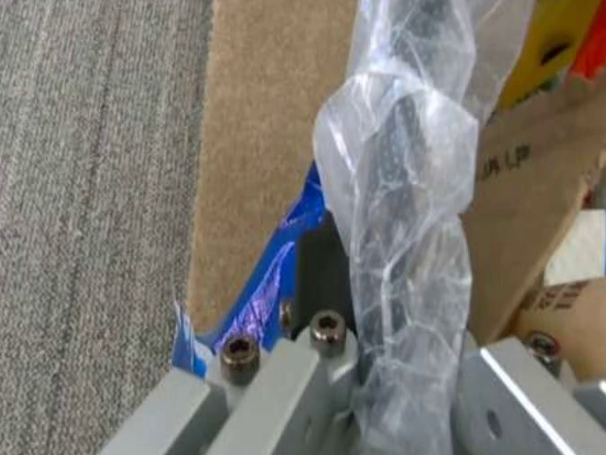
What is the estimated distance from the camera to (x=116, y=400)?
0.368 m

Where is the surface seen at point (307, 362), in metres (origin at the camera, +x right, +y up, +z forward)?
(0.001, -0.020, 0.089)

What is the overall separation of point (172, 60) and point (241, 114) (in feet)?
0.286

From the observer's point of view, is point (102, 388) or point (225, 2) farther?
point (225, 2)

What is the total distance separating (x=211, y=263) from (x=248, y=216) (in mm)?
48

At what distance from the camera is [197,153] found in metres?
0.437

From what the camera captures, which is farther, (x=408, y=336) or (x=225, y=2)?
(x=225, y=2)

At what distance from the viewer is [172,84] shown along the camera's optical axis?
457 millimetres

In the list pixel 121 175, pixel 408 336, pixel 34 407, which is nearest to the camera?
pixel 408 336

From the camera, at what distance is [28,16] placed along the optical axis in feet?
1.513

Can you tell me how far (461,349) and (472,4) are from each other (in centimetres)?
6.0

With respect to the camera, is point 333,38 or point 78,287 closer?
point 78,287

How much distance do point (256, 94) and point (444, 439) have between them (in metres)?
0.394

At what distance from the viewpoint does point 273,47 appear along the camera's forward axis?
476mm

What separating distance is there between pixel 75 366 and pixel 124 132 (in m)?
0.171

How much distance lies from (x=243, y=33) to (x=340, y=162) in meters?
0.398

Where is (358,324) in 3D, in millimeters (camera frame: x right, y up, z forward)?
(13, -17, 105)

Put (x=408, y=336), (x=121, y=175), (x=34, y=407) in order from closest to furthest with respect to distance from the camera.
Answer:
1. (x=408, y=336)
2. (x=34, y=407)
3. (x=121, y=175)

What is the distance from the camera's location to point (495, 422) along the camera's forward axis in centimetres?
8.9

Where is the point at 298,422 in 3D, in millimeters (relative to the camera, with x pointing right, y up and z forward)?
(-1, -27, 81)

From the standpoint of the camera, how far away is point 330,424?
100 mm

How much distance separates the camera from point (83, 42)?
460 mm

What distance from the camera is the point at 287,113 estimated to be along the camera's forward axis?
0.455 metres
